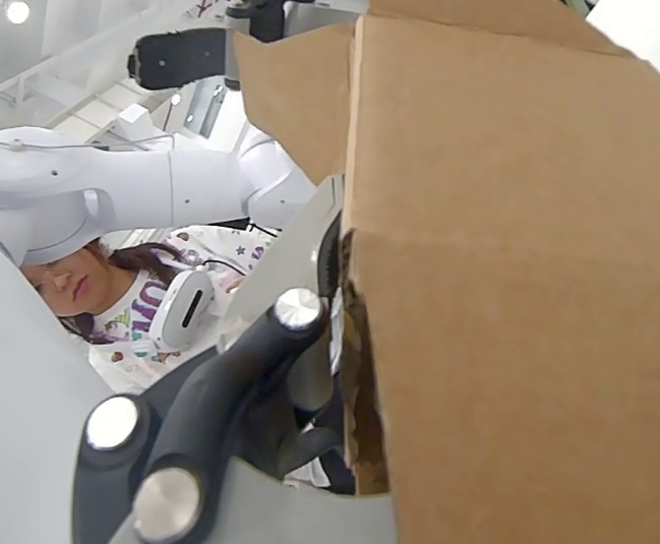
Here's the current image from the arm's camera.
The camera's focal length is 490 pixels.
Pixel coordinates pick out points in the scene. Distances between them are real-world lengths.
Prompt: Now find how far the point at x=306, y=96 is from the point at x=150, y=254. Reply in plain English.
Response: A straight line from the point at x=150, y=254 to the point at x=306, y=96 would be 0.895 m long.

Prompt: Now find how far the point at x=155, y=212 is from the point at x=120, y=305. Reply in plain English.
Response: A straight line from the point at x=120, y=305 to the point at x=155, y=212 would be 0.471 m long.

Prompt: Now find how far the point at x=94, y=68 is from the point at x=46, y=505. Reply in plain English.
Response: A straight line from the point at x=46, y=505 to the point at x=94, y=68 would be 5.783 m long.

Prompt: Depth check: which is nearer the camera, the point at x=493, y=3 or the point at x=120, y=305? Reply in plain English.
Response: Of the point at x=493, y=3 and the point at x=120, y=305, the shallower in depth is the point at x=493, y=3.

Prompt: How far back from the lens is the point at x=94, y=68? Reply in plain English.
Response: The point at x=94, y=68 is at a depth of 5.102 m.

